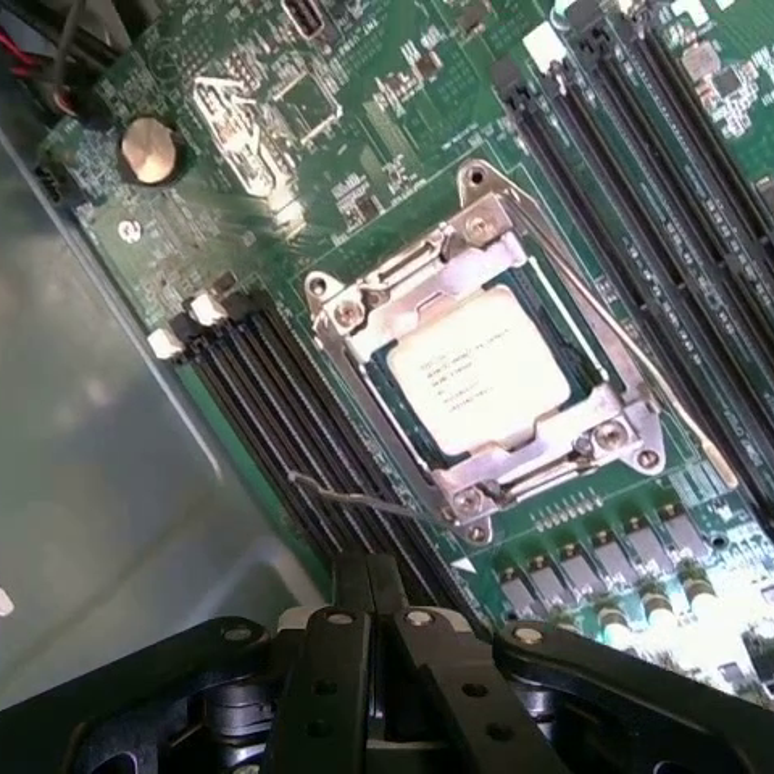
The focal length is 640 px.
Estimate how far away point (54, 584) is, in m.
0.15
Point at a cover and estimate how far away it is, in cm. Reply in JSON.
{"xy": [594, 437], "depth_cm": 17.9}
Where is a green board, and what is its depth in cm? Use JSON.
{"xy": [329, 97], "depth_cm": 18.3}
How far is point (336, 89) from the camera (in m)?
0.18
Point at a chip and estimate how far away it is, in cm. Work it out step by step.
Position in the image: (487, 378)
Opposite edges: (417, 415), (543, 339)
Size in the image = √((543 − 417)² + (415 − 339)²) = 147 px
Real size ≈ 4.2 cm
Depth = focal length × real size / size in the image = 640 × 4.2 / 147 = 18.3 cm
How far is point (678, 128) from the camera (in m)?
0.15
